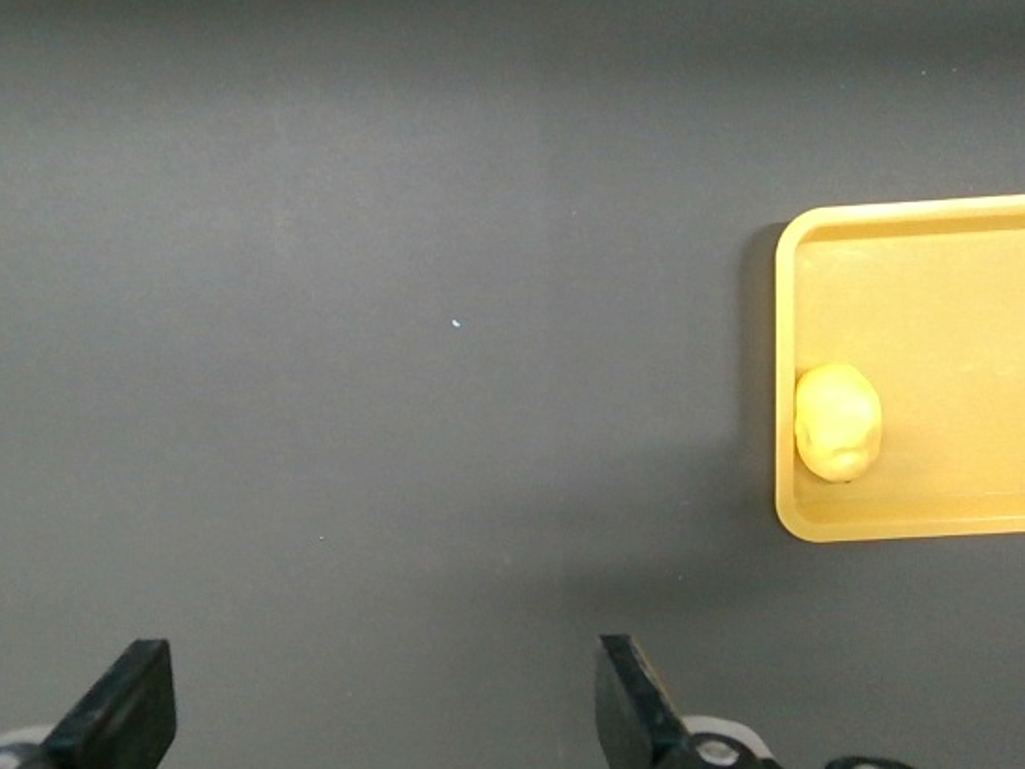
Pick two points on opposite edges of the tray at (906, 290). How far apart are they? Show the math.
Physical size ≈ 26.2 cm
Opposite edges: (899, 204), (899, 536)
Size in pixels = 536 - 204 = 332 px
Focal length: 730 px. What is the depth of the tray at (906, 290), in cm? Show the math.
Depth = focal length * physical size / size in pixels = 730 * 26.2 / 332 = 57.6 cm
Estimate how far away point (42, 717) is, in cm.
65.3
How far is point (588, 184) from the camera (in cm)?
57.9
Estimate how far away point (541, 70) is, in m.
0.569
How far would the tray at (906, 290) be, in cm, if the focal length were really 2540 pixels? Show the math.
Depth = focal length * physical size / size in pixels = 2540 * 26.2 / 332 = 200.4 cm
